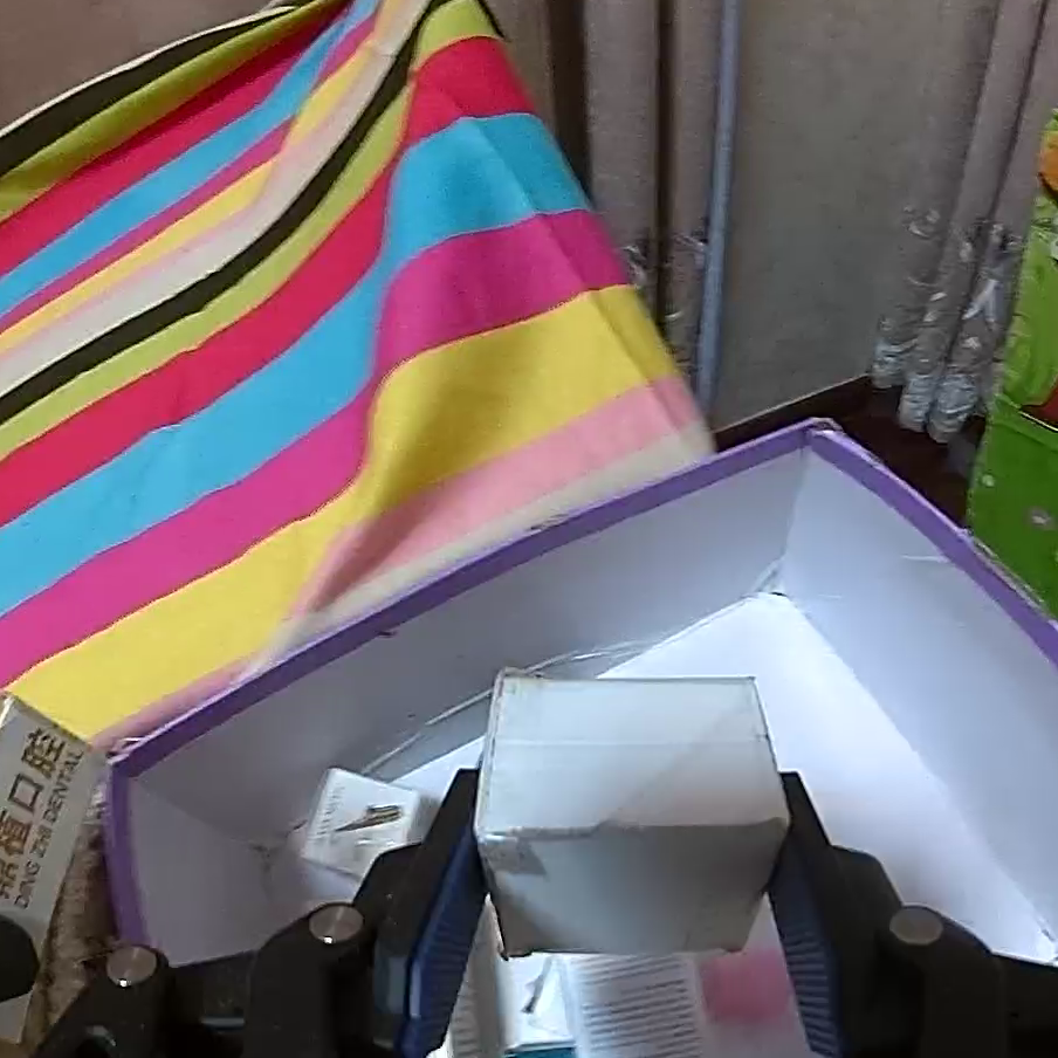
- How much is the width of the small white box near (627, 809) in inches?
= 1.7
